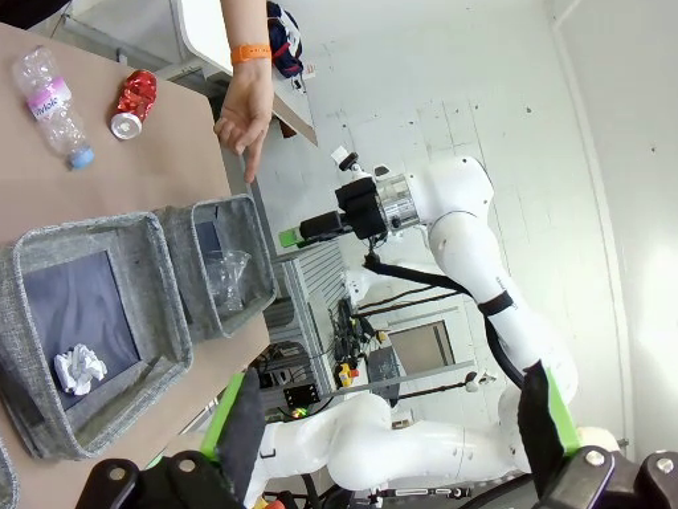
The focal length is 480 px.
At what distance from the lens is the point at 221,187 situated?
3.447 ft

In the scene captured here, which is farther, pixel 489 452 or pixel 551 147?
pixel 551 147

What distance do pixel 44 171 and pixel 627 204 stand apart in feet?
10.870

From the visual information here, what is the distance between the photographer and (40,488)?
0.388 m

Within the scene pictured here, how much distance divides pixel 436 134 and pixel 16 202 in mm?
3144

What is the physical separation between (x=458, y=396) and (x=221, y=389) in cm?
310.1

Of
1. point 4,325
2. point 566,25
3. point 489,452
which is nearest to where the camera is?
point 4,325

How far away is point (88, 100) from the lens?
0.620 metres

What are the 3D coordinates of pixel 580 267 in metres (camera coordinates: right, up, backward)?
(1.827, -0.095, -3.325)

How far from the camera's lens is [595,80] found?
9.257 ft

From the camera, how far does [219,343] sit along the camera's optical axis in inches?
34.27

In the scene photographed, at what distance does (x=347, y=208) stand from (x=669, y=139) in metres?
2.293

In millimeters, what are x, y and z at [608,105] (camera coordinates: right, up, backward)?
(1784, 1001, -2746)

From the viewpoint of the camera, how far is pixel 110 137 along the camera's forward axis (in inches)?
26.29

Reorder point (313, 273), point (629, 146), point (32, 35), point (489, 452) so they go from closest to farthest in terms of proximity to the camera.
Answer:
1. point (32, 35)
2. point (489, 452)
3. point (313, 273)
4. point (629, 146)

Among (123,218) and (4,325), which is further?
(123,218)

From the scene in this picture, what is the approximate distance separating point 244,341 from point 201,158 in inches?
15.58

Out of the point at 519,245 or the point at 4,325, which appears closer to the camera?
the point at 4,325

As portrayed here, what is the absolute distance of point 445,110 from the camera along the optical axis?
10.749 feet

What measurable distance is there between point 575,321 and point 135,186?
3493 mm

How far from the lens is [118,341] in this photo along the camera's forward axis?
1.925ft

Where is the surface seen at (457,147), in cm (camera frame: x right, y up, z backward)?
(84.4, 76.6, -331.4)

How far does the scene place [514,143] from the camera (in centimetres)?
325.7
